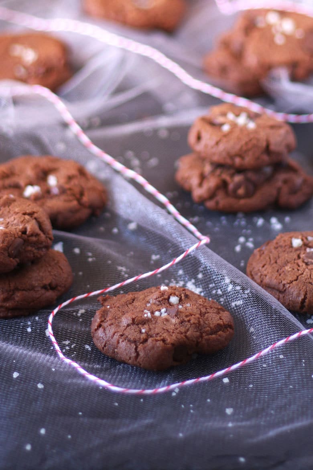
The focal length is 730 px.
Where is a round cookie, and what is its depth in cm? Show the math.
Location: (160, 326)
Edge pixels: (91, 328), (233, 325)
Size in pixels = sqrt((233 - 91)**2 + (328 - 325)**2) = 142 px
True size ~ 6.0 cm
Distance = focal length * true size / size in pixels = 730 * 6.0 / 142 = 30.8 cm
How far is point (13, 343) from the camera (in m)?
0.313
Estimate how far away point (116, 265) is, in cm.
35.2
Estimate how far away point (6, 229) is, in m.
0.305
